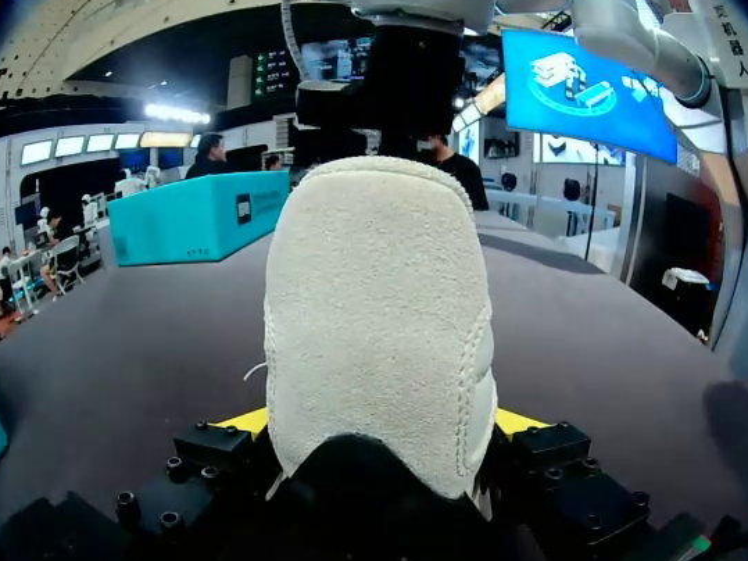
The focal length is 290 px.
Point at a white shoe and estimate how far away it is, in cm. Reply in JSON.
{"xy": [379, 307], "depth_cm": 6.9}
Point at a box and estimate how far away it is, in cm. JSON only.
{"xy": [200, 220], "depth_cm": 38.9}
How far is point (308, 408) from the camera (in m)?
0.069
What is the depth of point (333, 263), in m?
0.071
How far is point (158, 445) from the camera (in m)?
0.110
